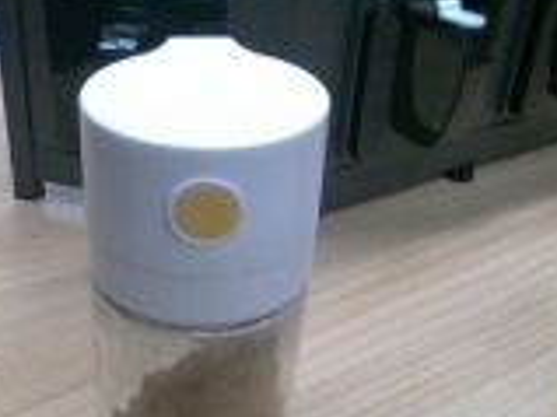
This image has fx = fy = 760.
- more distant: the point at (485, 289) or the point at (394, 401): point at (485, 289)
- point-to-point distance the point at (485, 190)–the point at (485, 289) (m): 0.106
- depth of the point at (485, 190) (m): 0.481
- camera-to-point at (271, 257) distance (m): 0.225
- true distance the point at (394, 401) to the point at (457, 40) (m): 0.193
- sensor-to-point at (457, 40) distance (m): 0.409
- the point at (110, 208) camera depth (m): 0.214
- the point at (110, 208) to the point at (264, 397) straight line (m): 0.082
